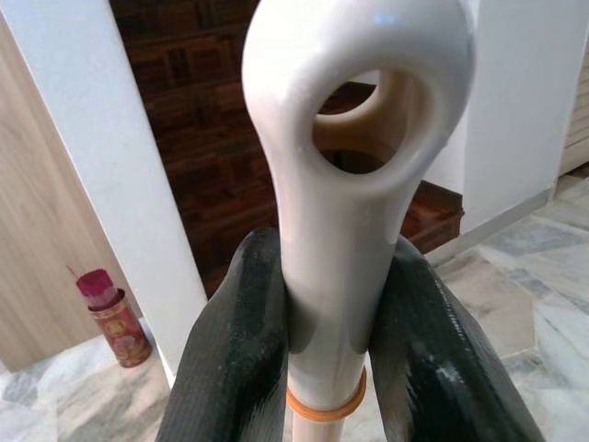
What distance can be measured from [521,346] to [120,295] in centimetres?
109.7

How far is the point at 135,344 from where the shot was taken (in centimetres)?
109.5

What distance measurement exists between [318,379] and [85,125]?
69.8 centimetres

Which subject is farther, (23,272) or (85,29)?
(23,272)

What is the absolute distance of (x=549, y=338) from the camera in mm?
1004

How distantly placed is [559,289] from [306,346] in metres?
1.352

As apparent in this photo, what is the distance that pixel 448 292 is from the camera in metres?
0.070

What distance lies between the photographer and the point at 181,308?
874 millimetres

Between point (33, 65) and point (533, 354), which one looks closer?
point (33, 65)

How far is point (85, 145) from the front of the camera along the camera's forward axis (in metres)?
0.657

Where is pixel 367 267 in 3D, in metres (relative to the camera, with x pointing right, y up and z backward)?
(0.012, -0.008, -0.065)

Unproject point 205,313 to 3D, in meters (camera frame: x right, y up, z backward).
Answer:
(-0.018, -0.017, -0.070)

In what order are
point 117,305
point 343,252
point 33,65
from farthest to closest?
point 117,305 > point 33,65 > point 343,252

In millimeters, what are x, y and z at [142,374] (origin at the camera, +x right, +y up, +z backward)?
(-462, -452, -1090)

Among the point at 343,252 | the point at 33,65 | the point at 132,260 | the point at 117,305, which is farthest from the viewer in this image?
the point at 117,305

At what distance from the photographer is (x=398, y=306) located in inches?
2.58

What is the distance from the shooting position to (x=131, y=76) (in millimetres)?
644

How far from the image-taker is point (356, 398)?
0.104 metres

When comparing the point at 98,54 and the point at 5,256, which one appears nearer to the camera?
the point at 98,54

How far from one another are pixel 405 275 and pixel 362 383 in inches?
1.74

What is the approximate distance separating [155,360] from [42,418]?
0.303 meters

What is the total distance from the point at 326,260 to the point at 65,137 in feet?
2.358

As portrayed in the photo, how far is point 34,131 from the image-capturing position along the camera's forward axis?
955 mm
